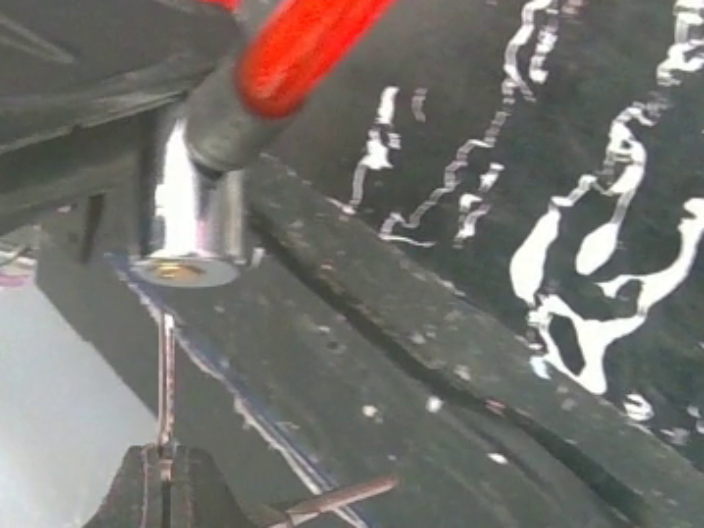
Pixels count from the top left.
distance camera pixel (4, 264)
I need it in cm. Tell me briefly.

The estimated depth of pixel (4, 264) from the camera is 50.5 cm.

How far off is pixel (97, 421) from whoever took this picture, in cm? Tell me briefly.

Pixel (97, 421) lies at roughly 45.2 cm from the camera.

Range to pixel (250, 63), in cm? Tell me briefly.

The estimated depth of pixel (250, 63) from the camera is 14.6 cm.

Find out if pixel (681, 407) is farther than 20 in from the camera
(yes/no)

No.

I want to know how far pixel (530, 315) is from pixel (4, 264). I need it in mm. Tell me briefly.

As the crow flies, pixel (530, 315) to pixel (4, 264) is 366 mm.

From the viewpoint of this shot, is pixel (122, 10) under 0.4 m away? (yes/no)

Yes.

